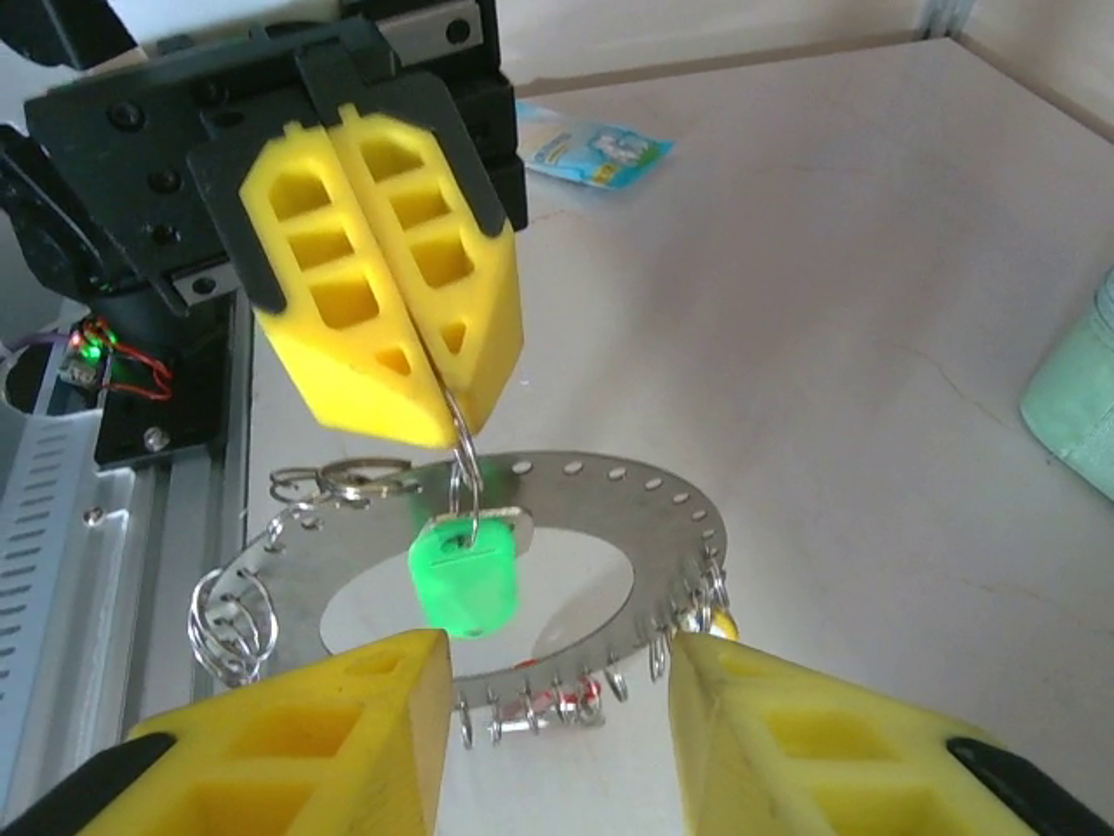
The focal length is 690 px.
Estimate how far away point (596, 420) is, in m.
0.40
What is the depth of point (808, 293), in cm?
45.9
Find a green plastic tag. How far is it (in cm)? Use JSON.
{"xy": [465, 584], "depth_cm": 13.4}
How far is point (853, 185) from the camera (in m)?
0.54
